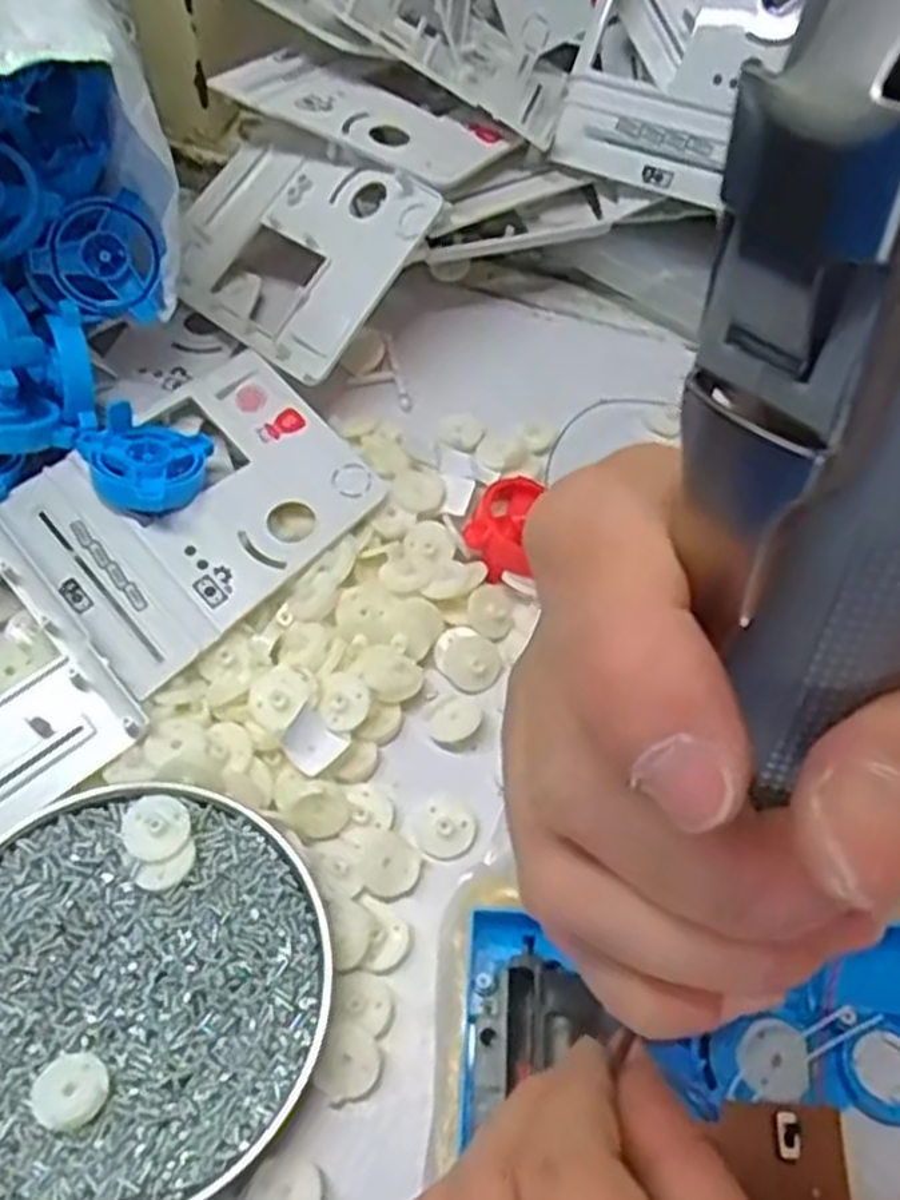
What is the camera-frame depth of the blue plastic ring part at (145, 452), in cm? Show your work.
Edge pixels: (77, 438), (201, 490)
Physical span parallel to the image plane ~ 5.9 cm
Apparent span = sqrt((201 - 77)**2 + (490 - 438)**2) = 134 px
Focal length ~ 940 px
Distance = focal length * physical span / apparent span = 940 * 5.9 / 134 = 41.4 cm
